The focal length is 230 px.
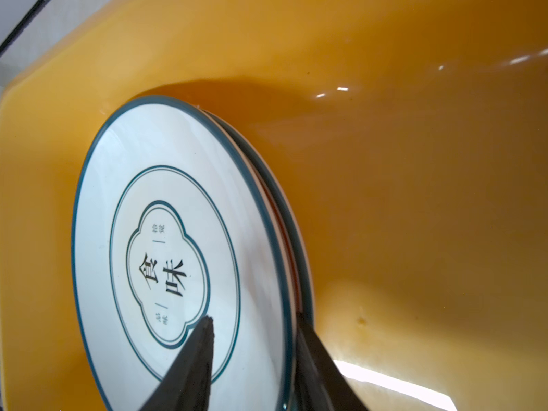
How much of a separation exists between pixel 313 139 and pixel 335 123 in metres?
0.01

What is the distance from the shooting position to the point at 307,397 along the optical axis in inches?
3.08

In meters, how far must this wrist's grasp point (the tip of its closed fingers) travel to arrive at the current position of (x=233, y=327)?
0.03

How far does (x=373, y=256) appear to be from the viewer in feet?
0.36

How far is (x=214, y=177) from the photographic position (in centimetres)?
11.0

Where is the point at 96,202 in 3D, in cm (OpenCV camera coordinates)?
(-13.2, -0.2, 15.8)

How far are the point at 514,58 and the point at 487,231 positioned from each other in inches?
2.21

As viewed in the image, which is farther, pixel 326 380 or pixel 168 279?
pixel 168 279

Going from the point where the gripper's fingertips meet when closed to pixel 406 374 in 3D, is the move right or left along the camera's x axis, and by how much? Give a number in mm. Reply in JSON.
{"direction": "right", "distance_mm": 66}

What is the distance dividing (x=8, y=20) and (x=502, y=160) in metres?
0.59

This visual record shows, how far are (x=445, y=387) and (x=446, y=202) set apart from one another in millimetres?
69

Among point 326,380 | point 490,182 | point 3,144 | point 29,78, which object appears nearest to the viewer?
point 326,380

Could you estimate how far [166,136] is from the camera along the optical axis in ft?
0.39

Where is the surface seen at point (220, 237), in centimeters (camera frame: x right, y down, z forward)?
(-2.8, 1.5, 11.6)

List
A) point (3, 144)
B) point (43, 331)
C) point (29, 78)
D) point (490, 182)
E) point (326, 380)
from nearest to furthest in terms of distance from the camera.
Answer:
point (326, 380), point (490, 182), point (29, 78), point (3, 144), point (43, 331)

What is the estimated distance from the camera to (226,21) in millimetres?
83

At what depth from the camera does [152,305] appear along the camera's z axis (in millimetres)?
148

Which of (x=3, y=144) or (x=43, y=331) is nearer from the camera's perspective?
(x=3, y=144)

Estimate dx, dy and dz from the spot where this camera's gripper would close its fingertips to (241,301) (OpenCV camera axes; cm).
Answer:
(-0.6, -0.3, 1.7)

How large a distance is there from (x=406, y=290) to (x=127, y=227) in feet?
0.54

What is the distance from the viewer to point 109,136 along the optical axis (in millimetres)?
138

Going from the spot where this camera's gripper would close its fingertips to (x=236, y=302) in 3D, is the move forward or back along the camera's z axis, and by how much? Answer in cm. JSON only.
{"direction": "forward", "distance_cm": 1.8}

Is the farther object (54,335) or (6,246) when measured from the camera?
(54,335)

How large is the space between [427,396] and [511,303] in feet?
0.16

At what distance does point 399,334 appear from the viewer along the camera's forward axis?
0.11m

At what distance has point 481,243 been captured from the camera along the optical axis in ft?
0.31

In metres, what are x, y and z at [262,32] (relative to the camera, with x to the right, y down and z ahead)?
(-0.005, -0.066, 0.090)
